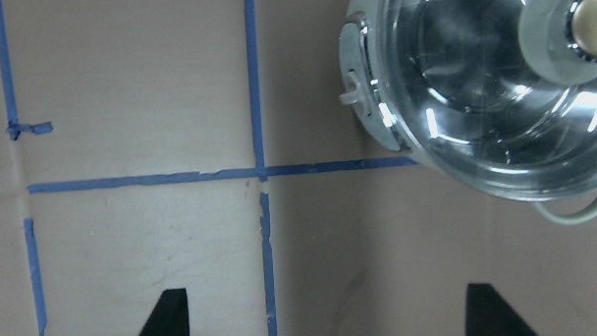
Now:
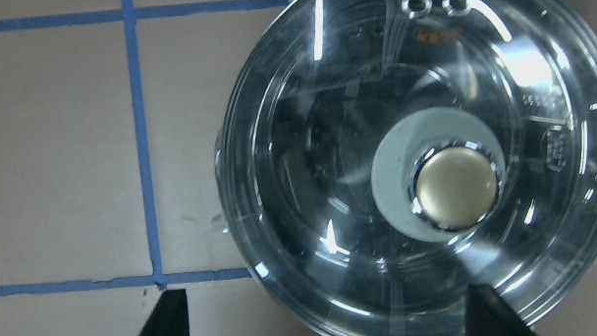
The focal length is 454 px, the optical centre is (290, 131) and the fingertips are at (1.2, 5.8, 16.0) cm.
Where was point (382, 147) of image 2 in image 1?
[528, 7]
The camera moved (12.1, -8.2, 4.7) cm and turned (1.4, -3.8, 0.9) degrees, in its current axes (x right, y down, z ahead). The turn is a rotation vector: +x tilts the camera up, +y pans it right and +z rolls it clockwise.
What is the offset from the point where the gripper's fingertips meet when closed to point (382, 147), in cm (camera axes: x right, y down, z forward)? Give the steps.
Match in image 1: (528, 7)
Lens distortion: small
Without the rotation = (528, 7) rotated by (-1.4, 3.8, -0.9) degrees = (564, 10)
Parallax in x = 564 - 382 = 182 px
Pixels from centre = 564 - 290 = 274 px
Depth = (focal length × move right - pixels from centre × move ahead) / parallax = (454 × 12.1 - 274 × 4.7) / 182 = (5493.4 - 1287.8) / 182 = 4205.6 / 182 = 23.1 cm
Right of the camera = (x - centre x) × depth / focal length = (382 - 290) × 23.1 / 454 = 4.7 cm
Down from the camera = (y - centre y) × depth / focal length = (147 - 131) × 23.1 / 454 = 0.8 cm
Offset = (right, down, depth) - fingertips = (4.7, 0.8, 23.1) - (1.2, 5.8, 16.0) = (3.5, -5.0, 7.1) cm
Would the fingertips close on that exact spot? no
